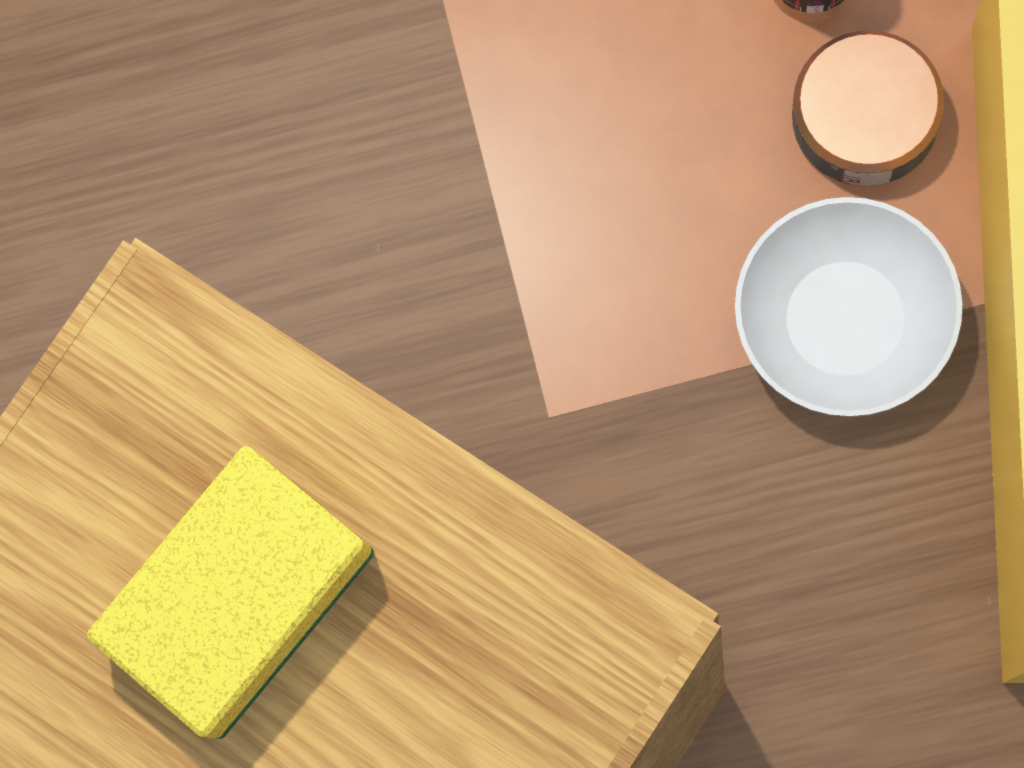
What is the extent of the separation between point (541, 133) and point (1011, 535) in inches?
14.31

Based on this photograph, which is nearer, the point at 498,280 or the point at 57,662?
the point at 57,662

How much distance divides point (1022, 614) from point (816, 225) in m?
0.258

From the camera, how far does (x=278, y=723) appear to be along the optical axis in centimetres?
80.8

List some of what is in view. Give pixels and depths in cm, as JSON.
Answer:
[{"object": "can", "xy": [867, 108], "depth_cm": 121.0}]

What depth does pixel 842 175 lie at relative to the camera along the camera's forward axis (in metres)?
1.222

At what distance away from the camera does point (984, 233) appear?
1.210m

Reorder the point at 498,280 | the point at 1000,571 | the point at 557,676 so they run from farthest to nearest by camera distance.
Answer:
the point at 498,280 → the point at 1000,571 → the point at 557,676

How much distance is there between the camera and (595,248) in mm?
1247

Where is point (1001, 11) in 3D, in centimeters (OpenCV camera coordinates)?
(25.8, -19.7, 112.5)

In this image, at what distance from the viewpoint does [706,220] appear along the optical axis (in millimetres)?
1243

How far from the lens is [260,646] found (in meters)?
0.786

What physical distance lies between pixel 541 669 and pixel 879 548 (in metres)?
0.440

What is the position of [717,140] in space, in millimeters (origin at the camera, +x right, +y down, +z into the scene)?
(121, -143, 1252)

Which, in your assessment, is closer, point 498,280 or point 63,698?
point 63,698

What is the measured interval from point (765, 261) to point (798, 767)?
0.930ft

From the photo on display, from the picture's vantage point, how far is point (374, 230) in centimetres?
126.3

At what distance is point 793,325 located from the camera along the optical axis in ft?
4.007
